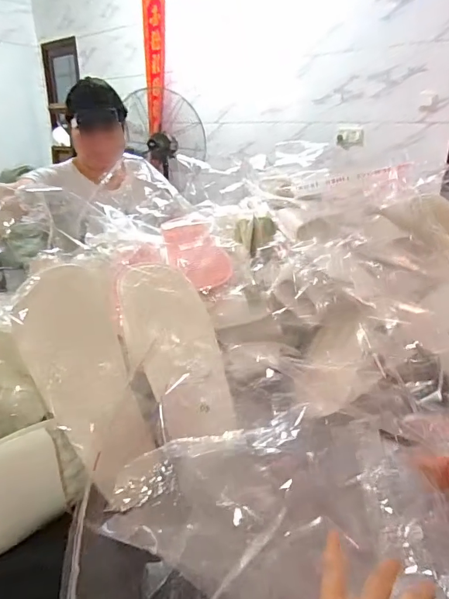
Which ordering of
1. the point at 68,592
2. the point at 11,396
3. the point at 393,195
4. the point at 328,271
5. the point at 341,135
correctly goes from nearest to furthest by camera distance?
the point at 68,592 < the point at 11,396 < the point at 328,271 < the point at 393,195 < the point at 341,135

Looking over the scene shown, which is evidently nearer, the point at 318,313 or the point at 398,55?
the point at 318,313

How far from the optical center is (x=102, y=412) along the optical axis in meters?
0.48

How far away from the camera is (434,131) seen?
229.8 centimetres

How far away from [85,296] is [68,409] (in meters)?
0.13

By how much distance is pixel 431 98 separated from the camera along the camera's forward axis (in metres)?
2.25

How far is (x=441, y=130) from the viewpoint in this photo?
2.26 m

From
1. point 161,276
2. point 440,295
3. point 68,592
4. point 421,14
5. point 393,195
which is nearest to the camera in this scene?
point 68,592

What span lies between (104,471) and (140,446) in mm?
51

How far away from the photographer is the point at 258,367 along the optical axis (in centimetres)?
64.9

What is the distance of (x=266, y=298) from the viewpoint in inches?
26.14

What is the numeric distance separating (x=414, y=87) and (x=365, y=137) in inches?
14.04

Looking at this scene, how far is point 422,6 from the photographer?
6.977ft

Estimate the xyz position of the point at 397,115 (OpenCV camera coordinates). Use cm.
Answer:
(98.6, -105.0, 240.6)

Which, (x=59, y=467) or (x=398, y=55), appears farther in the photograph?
(x=398, y=55)

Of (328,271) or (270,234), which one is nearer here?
(328,271)

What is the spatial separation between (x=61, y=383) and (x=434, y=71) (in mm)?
2510

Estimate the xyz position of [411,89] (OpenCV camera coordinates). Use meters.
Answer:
(1.020, -1.144, 2.300)

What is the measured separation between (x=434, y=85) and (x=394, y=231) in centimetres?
179.9

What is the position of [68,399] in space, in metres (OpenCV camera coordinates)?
(-0.170, 0.110, 0.461)

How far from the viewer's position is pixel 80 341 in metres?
0.49

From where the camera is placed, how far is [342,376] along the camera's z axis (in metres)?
0.65

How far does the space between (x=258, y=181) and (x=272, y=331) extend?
396mm
